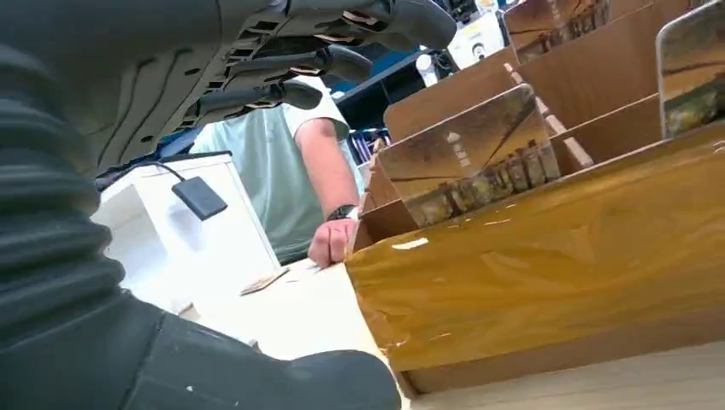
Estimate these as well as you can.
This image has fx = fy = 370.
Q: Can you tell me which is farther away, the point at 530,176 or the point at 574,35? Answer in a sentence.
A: Of the two, the point at 530,176 and the point at 574,35, the farther is the point at 574,35.
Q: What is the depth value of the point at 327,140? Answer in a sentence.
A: The camera is separated from the point at 327,140 by 77.2 cm.
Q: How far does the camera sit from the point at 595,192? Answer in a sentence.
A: Looking through the camera, the point at 595,192 is about 11.9 cm away.
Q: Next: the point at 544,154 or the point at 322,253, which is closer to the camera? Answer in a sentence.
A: Weighing the point at 544,154 against the point at 322,253 for camera distance, the nearer is the point at 544,154.
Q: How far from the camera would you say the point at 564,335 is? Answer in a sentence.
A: From the viewpoint of this photo, the point at 564,335 is 13.4 cm away.
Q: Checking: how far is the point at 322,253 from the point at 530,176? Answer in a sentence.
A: Between the point at 322,253 and the point at 530,176, the distance is 47.5 cm.
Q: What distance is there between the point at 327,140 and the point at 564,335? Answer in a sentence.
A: The distance from the point at 327,140 to the point at 564,335 is 68.6 cm.
